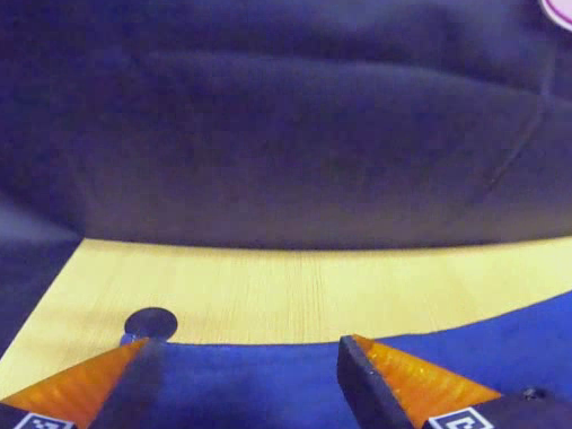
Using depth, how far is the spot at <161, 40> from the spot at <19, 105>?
5.7 inches
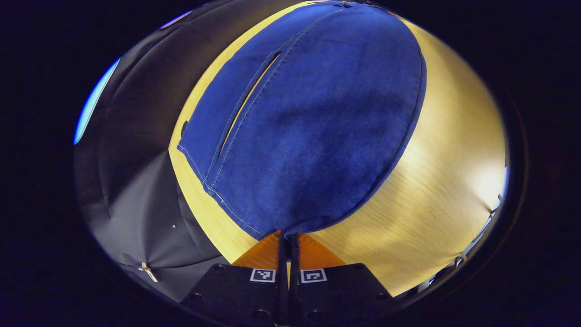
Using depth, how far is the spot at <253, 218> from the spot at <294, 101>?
6.5 inches
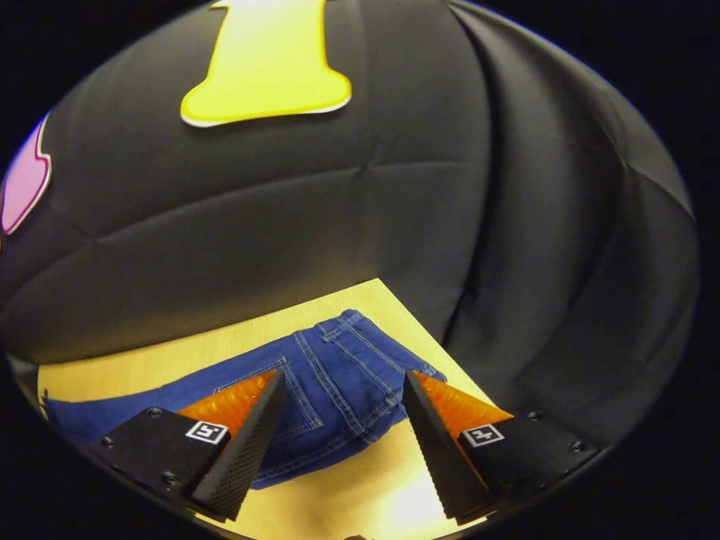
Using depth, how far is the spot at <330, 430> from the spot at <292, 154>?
11.9 inches
